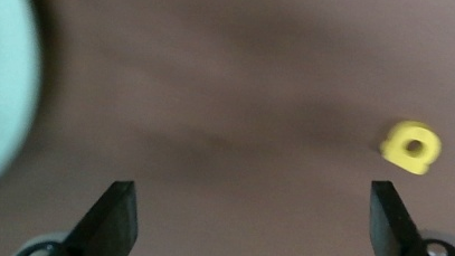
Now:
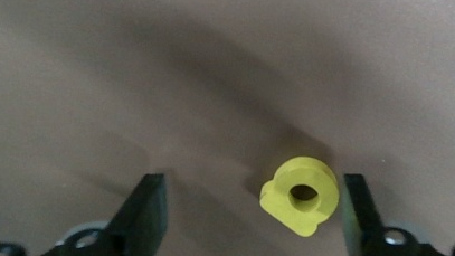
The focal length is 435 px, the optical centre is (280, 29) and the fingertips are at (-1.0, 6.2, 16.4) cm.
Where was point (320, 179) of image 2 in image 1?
[425, 135]
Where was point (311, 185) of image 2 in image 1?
[418, 139]
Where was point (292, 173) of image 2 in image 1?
[403, 132]
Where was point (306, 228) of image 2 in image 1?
[418, 168]
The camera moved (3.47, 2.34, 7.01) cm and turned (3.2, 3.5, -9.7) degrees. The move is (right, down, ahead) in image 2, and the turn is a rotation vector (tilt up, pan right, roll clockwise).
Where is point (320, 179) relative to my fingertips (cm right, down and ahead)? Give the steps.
Match in image 1: (425, 135)
Lens distortion: small
Without the rotation = (425, 135) rotated by (-3.2, -3.5, 9.7) degrees = (376, 180)
Shift in x = 376 - 320 = 56 px
Pixels from centre = 376 - 280 = 96 px
Depth = (focal length * move right - pixels from centre * move ahead) / shift = (435 * 3.47 - 96 * 7.01) / 56 = (1509.45 - 672.96) / 56 = 836.49 / 56 = 14.9 cm
Right of the camera = (x - centre x) * depth / focal length = (320 - 280) * 14.9 / 435 = 1.4 cm
Down from the camera = (y - centre y) * depth / focal length = (179 - 29) * 14.9 / 435 = 5.1 cm
From the fingertips = (right, down, depth) - fingertips = (1.4, 5.1, 14.9) - (-1.0, 6.2, 16.4) = (2.4, -1.1, -1.5) cm
Would closing now pinch that exact spot? maybe
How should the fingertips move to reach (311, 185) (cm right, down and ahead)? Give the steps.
Match in image 1: (418, 139)
Lens distortion: small
Without the rotation = (418, 139) rotated by (-3.2, -3.5, 9.7) degrees = (369, 183)
Shift in x = 369 - 311 = 58 px
Pixels from centre = 369 - 280 = 89 px
Depth = (focal length * move right - pixels from centre * move ahead) / shift = (435 * 3.47 - 89 * 7.01) / 58 = (1509.45 - 623.89) / 58 = 885.56 / 58 = 15.3 cm
Right of the camera = (x - centre x) * depth / focal length = (311 - 280) * 15.3 / 435 = 1.1 cm
Down from the camera = (y - centre y) * depth / focal length = (185 - 29) * 15.3 / 435 = 5.5 cm
From the fingertips = (right, down, depth) - fingertips = (1.1, 5.5, 15.3) - (-1.0, 6.2, 16.4) = (2.1, -0.7, -1.1) cm
Would closing now pinch that exact spot? maybe
